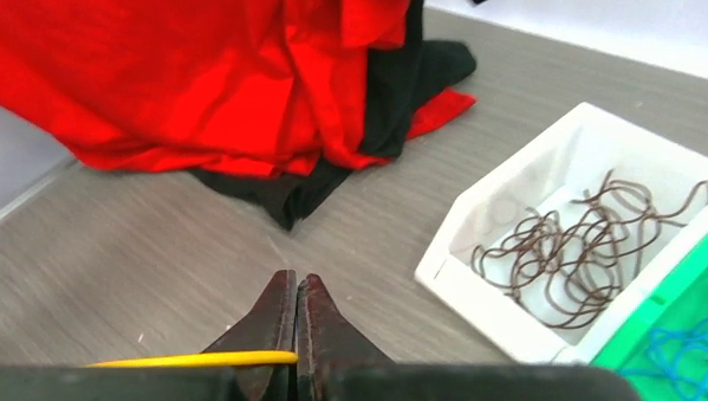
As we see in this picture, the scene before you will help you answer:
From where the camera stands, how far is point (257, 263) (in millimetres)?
420

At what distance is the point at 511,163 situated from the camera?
1.220 feet

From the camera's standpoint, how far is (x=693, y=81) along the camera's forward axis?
541mm

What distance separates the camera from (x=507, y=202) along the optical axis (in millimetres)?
394

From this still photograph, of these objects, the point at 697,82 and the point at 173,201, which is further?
the point at 697,82

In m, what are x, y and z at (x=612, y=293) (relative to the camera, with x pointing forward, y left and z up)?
(0.373, -0.181, -0.066)

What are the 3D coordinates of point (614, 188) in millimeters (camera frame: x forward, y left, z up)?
(398, -191, 8)

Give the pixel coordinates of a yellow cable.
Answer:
[188, 360]

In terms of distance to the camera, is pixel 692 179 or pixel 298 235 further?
pixel 298 235

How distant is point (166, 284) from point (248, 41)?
0.684 ft

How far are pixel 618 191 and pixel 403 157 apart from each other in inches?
7.07

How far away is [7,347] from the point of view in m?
0.38

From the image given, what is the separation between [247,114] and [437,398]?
1.417 feet

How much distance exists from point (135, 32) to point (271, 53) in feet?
0.36

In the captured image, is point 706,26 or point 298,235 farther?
point 706,26

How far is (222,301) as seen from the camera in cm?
39.6

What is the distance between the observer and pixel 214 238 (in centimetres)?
44.1

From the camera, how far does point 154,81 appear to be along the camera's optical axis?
429 mm
